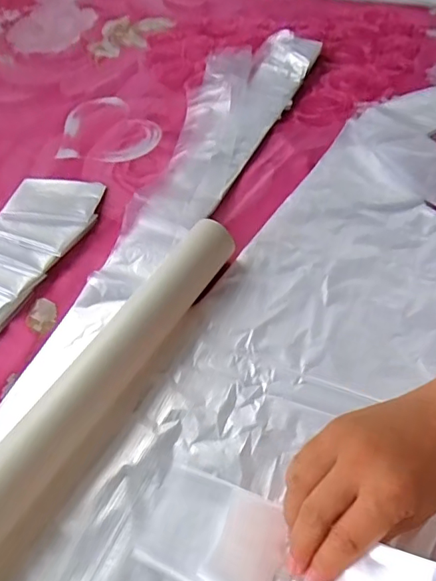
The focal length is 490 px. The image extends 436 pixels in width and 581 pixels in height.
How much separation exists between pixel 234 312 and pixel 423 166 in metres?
0.23

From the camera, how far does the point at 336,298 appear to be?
39.3 centimetres

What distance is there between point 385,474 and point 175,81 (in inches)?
20.65

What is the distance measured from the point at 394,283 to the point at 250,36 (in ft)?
1.40

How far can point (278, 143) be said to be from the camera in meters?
0.52

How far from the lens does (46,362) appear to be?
14.55 inches

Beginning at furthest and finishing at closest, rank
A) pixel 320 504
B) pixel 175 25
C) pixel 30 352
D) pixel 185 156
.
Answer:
pixel 175 25 → pixel 185 156 → pixel 30 352 → pixel 320 504

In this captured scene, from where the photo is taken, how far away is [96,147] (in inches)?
21.49

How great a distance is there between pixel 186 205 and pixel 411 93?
296 millimetres

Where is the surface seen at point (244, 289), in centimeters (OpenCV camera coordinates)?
(2.1, 0.0, 40.3)

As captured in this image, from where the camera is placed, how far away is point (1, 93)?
62.1 cm

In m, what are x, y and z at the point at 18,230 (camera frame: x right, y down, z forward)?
(-0.180, -0.053, 0.453)

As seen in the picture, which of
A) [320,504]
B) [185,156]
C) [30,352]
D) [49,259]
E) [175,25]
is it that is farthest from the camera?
[175,25]

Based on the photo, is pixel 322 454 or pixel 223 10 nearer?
pixel 322 454

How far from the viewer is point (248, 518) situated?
11.12 inches

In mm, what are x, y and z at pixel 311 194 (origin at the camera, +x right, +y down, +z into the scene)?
(86, -87, 465)

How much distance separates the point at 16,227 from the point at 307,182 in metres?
0.27

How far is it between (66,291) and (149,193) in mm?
116

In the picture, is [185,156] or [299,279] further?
[185,156]

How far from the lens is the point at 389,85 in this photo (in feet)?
1.91

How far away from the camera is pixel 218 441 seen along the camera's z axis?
322 mm

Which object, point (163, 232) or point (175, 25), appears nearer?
point (163, 232)

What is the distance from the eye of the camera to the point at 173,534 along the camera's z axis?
282mm
